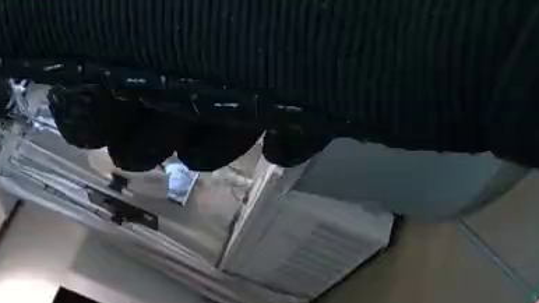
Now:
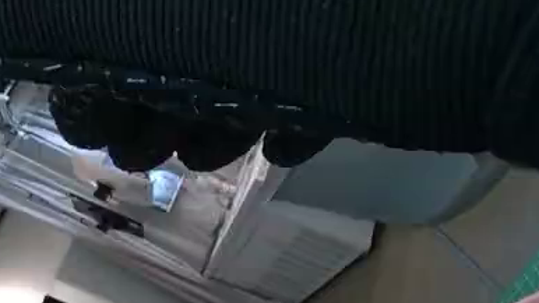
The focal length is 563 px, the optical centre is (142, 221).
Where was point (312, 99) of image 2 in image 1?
on the gripper
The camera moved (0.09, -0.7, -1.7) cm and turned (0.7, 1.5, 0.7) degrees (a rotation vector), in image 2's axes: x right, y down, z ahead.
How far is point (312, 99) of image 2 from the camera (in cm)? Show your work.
Match in image 1: it moves with the camera, so can't triangulate
Estimated depth ≈ 6.9 cm
